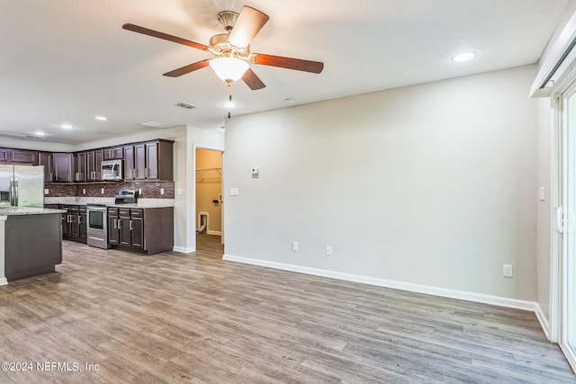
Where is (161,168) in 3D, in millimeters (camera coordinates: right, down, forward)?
(-2382, -441, 5703)

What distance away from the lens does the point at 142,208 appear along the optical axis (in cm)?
546

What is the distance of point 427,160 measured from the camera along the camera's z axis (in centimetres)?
345

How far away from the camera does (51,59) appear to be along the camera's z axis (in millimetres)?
2764

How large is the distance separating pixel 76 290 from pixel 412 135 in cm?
437

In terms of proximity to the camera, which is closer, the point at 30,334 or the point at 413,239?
the point at 30,334

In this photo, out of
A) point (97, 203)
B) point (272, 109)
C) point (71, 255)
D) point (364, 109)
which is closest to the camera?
point (364, 109)

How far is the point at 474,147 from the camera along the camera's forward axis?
3.20 m

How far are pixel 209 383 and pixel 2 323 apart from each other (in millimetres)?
2245

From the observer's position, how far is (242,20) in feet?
5.75

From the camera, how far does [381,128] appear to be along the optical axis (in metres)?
3.73

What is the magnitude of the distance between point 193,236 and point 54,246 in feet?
7.05

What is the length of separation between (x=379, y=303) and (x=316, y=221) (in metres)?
1.41

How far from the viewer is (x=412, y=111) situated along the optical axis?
354cm

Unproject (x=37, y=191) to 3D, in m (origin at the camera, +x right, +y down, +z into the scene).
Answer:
(-5.73, -0.02, 6.92)

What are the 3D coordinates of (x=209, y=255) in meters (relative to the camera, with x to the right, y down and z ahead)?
(-1.43, 1.16, 5.48)

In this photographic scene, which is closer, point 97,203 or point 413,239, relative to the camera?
point 413,239

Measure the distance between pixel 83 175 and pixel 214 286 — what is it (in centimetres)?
540

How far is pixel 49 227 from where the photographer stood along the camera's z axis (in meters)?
4.40

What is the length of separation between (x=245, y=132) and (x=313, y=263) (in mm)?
2342

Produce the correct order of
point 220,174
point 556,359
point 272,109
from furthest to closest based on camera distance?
point 220,174, point 272,109, point 556,359

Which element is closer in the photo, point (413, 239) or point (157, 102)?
point (413, 239)

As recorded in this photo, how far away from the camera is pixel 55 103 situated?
13.7 feet
